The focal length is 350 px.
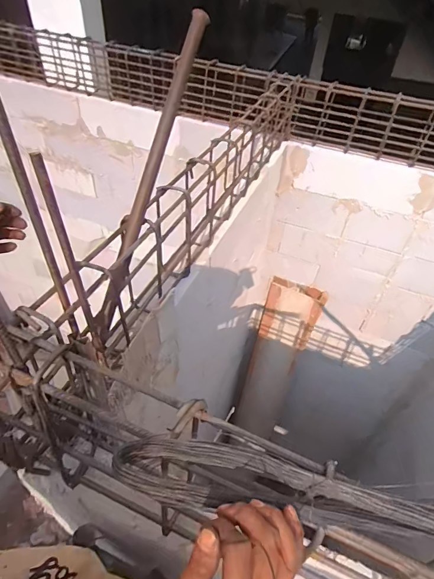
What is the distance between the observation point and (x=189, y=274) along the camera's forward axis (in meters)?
0.923

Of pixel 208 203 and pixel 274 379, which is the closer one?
pixel 208 203

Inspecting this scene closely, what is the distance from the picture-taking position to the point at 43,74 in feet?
6.727

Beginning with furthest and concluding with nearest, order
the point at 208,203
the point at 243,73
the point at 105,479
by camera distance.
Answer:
the point at 243,73 > the point at 208,203 > the point at 105,479

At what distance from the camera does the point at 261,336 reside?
232.0 cm

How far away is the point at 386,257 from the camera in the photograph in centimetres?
174.2

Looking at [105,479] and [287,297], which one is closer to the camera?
[105,479]

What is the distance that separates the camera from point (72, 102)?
198.1 cm

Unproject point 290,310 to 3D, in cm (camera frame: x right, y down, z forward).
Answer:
(43.6, 12.4, 209.9)

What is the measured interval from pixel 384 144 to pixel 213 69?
0.839m

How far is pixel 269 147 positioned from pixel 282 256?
0.671 m

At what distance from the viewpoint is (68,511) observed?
24.29 inches

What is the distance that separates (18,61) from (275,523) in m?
2.613

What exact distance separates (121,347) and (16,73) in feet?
7.351

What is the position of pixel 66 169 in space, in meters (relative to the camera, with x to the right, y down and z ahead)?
(-0.946, -0.753, 2.226)

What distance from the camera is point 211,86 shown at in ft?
5.438

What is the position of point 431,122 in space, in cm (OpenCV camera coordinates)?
(84.2, -65.6, 139.0)

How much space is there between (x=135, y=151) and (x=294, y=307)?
129.7 cm

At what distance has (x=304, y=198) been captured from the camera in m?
1.752

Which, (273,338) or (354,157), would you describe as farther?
(273,338)

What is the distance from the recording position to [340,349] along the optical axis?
228.7cm

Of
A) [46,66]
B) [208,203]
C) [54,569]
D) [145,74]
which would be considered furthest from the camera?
[46,66]

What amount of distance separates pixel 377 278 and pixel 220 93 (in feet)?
3.954
